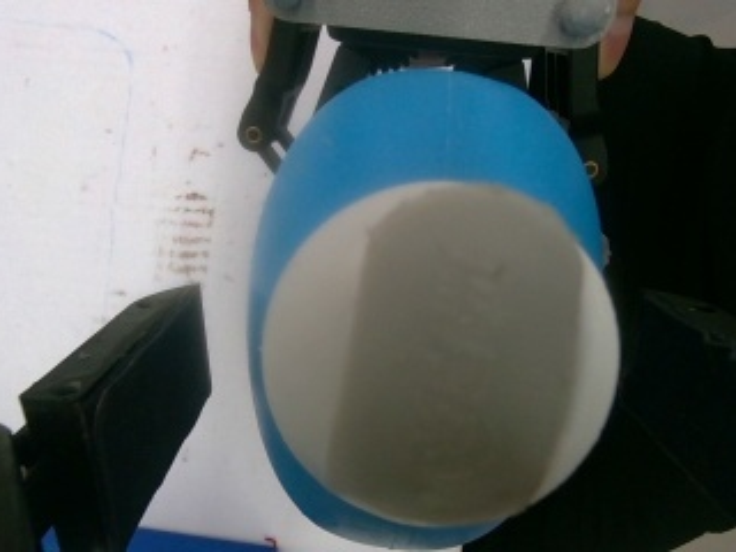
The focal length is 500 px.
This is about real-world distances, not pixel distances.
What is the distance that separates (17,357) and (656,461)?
556mm

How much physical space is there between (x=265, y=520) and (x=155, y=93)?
1.123 feet

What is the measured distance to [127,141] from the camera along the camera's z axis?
0.382m

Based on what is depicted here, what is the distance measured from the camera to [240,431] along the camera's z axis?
385mm

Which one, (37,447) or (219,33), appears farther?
(219,33)

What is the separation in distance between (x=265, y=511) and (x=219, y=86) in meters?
0.331

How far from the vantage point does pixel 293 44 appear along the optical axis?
0.536 ft

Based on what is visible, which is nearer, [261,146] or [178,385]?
[178,385]

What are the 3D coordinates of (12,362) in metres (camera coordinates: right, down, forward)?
(-0.279, 0.068, 0.387)

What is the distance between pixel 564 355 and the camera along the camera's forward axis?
0.198 feet

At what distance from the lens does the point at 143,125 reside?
0.382 m

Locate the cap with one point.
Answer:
(440, 355)

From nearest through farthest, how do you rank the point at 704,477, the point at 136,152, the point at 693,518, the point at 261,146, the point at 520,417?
the point at 520,417 < the point at 704,477 < the point at 261,146 < the point at 136,152 < the point at 693,518

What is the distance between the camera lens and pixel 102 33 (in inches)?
15.08

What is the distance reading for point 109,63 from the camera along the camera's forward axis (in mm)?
383

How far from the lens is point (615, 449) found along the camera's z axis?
469mm

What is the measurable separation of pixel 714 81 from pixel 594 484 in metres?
0.390

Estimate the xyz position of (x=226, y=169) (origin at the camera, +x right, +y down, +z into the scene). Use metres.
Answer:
(-0.108, -0.082, 0.381)
